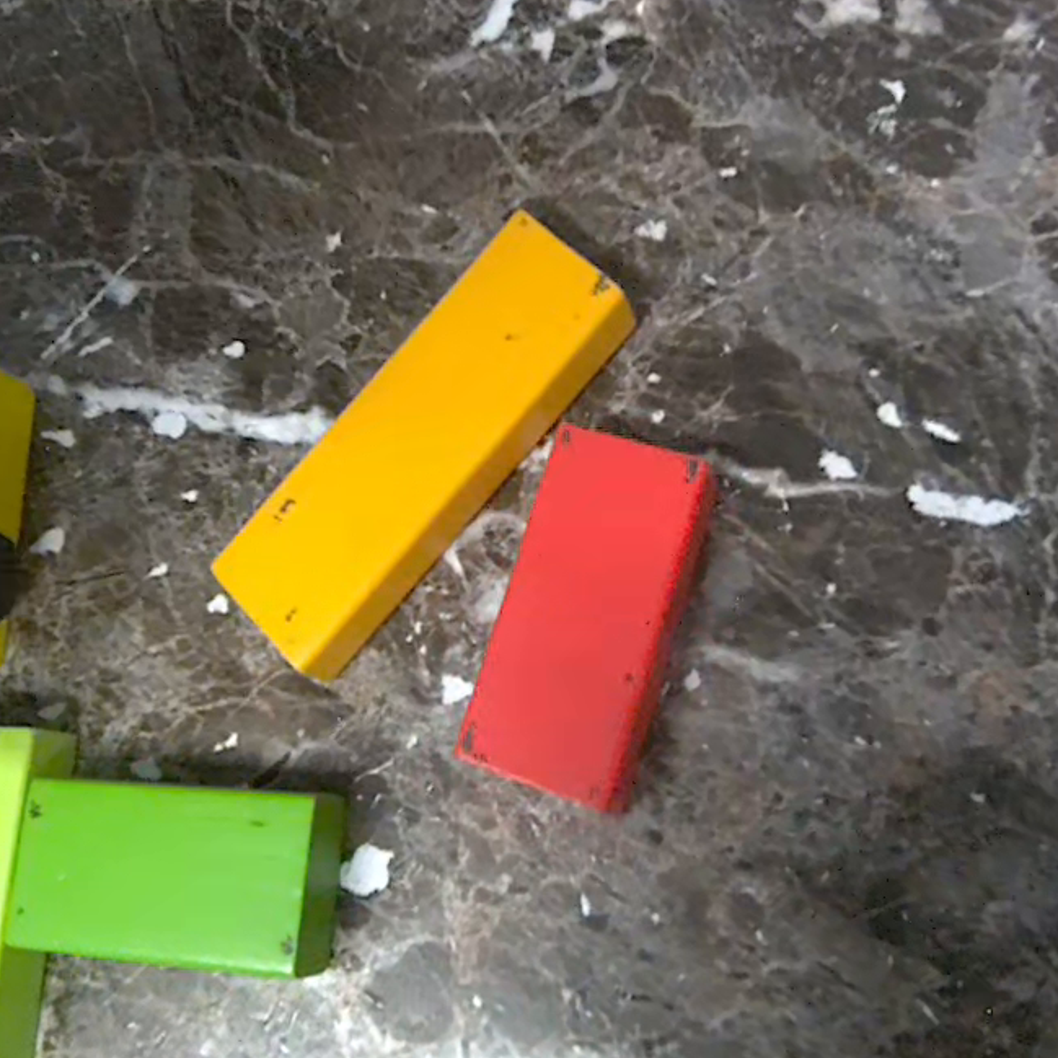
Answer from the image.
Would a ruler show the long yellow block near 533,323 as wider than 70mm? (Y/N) N
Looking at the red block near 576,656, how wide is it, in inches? around 1.2in
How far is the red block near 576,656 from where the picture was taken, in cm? around 19.1cm
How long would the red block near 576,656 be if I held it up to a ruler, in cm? around 5.9cm
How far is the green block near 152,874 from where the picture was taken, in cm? around 20.1cm
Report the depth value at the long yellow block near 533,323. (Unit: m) around 0.209m
